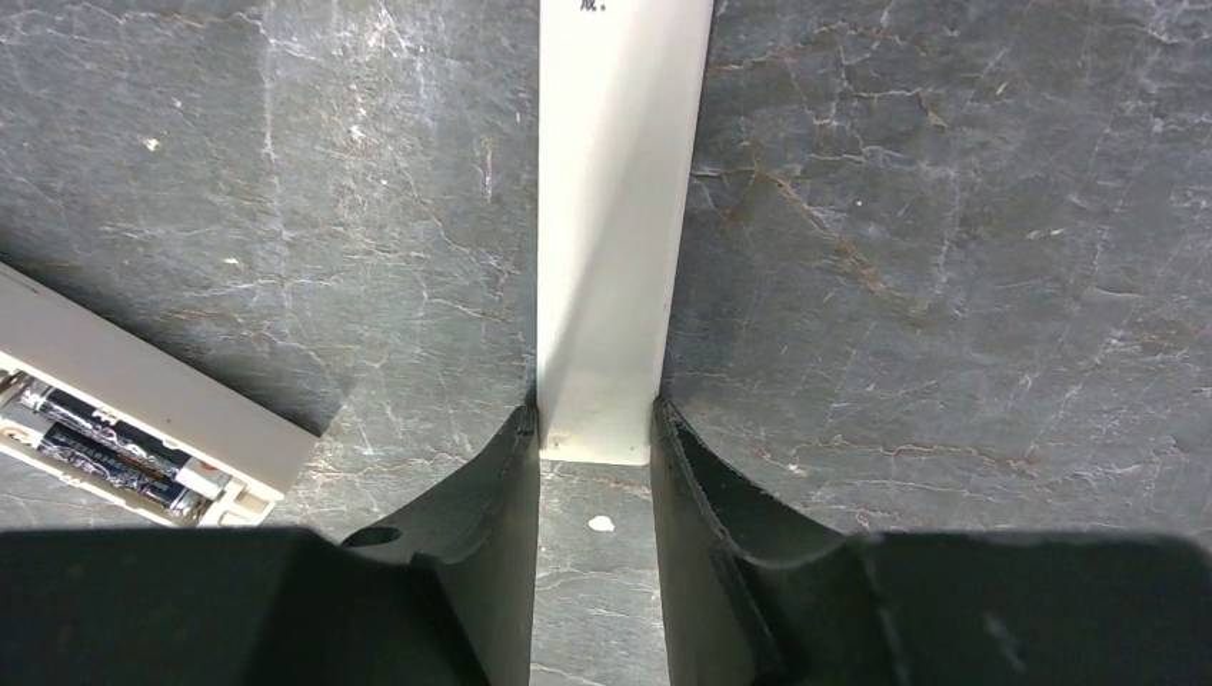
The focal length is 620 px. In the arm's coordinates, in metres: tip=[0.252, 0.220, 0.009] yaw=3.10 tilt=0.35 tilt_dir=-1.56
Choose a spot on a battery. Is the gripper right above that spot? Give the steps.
Battery: at (103, 463)
Going straight down, the gripper lands at: (597, 415)
Error right in the image ≈ -0.109 m
Error up in the image ≈ -0.001 m
Image right, in the arm's axes = (cos(yaw), sin(yaw)) = (cos(3.10), sin(3.10)) = (-0.999, 0.042)
Image up, in the arm's axes = (-sin(yaw), cos(yaw)) = (-0.042, -0.999)
Move = error right × image right + error up × image up = -0.109 × (-0.999, 0.042) + (-0.001) × (-0.042, -0.999) = (0.109, -0.004) m
New position = tip + move = (0.252, 0.220) + (0.109, -0.004) = (0.361, 0.216) m
Distance to move = √(0.109² + (-0.004)²) = 0.109 m
Lined up (within 0.02 m)? 0.109 ≥ 0.02, so no
